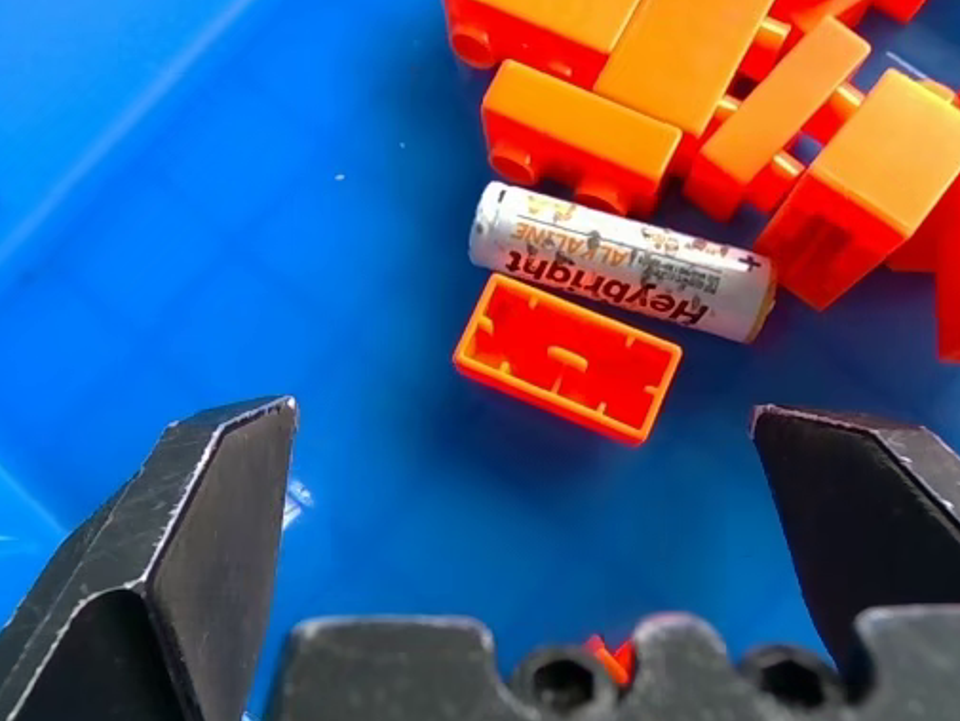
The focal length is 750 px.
Input: Does the small orange block at 535,347 measure over 2.7cm across?
Output: no
Input: Along the horizontal axis of the image, is the battery at 696,284 left or right of the small orange block at 535,347?
Output: right
